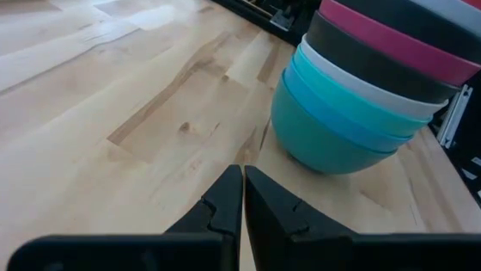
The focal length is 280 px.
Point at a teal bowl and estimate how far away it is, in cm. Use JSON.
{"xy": [381, 120], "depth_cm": 25.8}
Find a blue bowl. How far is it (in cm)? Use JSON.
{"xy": [380, 142], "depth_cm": 27.6}
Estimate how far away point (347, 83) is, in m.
0.25
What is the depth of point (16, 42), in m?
0.29
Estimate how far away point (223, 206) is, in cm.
7.0
